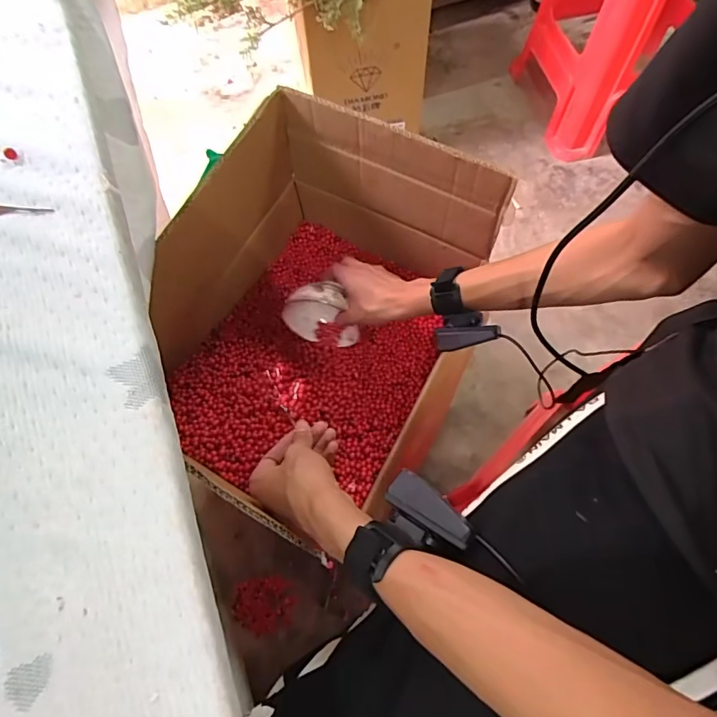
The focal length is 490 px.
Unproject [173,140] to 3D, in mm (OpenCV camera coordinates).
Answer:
(-527, -619, 1406)

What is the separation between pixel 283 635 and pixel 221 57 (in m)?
1.58

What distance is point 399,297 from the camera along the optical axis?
57.1 centimetres

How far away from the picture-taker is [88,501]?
253mm

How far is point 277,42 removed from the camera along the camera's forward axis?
4.669 ft

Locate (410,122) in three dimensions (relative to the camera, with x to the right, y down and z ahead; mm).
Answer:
(129, -582, 1221)

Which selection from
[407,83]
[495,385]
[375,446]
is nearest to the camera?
[375,446]

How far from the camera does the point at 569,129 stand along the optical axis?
1.24 m

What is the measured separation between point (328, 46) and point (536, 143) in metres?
0.61

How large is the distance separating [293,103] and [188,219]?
19.2 cm

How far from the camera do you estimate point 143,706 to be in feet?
0.70

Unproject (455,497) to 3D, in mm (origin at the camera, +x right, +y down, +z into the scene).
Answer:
(174, 248, 881)

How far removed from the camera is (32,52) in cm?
39.6

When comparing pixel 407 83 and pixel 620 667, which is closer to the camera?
pixel 620 667

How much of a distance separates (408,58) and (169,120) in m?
0.73

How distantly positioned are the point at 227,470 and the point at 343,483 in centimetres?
13.7

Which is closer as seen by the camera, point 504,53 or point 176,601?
point 176,601

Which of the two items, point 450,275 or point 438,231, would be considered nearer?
point 450,275

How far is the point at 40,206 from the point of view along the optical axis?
1.094 feet

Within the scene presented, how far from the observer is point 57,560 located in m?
0.24

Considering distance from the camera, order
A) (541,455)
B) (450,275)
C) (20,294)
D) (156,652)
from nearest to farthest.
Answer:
(156,652)
(20,294)
(541,455)
(450,275)

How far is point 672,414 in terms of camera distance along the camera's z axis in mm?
310

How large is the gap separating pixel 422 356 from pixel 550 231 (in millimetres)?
631
